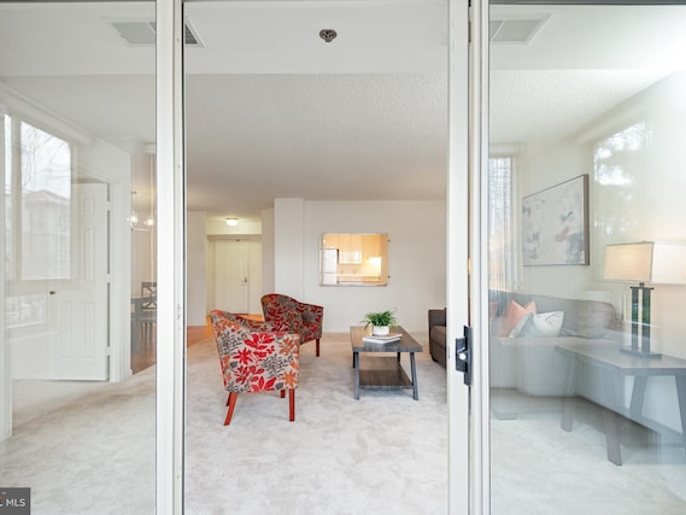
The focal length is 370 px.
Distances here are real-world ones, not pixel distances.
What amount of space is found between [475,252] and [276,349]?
2.05 m

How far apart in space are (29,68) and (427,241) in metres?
5.82

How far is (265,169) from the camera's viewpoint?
4497 millimetres

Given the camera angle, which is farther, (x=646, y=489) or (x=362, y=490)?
(x=362, y=490)

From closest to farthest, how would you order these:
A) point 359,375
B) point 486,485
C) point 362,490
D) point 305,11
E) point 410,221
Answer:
1. point 486,485
2. point 305,11
3. point 362,490
4. point 359,375
5. point 410,221

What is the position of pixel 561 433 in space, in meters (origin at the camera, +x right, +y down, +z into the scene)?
(0.76, 0.61, 1.30)

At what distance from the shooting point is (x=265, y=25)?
5.46 ft

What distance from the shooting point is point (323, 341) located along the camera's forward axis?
19.2 ft

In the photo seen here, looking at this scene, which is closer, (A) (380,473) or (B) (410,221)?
(A) (380,473)

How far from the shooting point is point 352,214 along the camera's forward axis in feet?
21.5

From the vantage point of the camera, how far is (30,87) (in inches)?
65.5

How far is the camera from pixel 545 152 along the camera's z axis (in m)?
1.25

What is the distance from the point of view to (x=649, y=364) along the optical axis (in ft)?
4.42

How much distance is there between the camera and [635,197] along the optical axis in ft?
4.34

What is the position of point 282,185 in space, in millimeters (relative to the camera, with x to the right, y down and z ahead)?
(-884, -1055, 5316)

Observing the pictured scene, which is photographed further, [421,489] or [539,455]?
[421,489]

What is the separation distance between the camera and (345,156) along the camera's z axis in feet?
13.2

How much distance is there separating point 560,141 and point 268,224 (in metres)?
6.42

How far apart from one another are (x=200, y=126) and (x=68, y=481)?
2629mm

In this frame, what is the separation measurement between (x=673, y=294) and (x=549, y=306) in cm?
47

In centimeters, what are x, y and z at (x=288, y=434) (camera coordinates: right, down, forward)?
(-39, 126, 259)

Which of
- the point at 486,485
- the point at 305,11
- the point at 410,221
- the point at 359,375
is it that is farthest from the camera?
the point at 410,221

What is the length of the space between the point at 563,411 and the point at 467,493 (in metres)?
0.45
